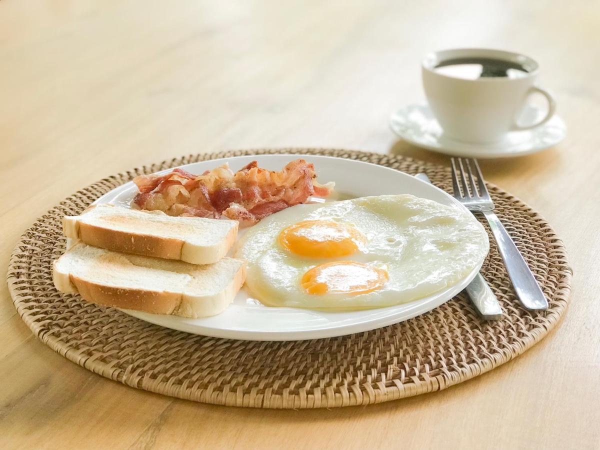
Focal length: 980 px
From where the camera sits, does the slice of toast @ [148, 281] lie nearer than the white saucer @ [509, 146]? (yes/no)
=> yes
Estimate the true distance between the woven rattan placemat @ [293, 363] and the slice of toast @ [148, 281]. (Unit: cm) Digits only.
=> 10.2
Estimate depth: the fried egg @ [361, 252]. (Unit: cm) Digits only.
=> 66.4
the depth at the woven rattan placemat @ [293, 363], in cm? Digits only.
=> 59.2
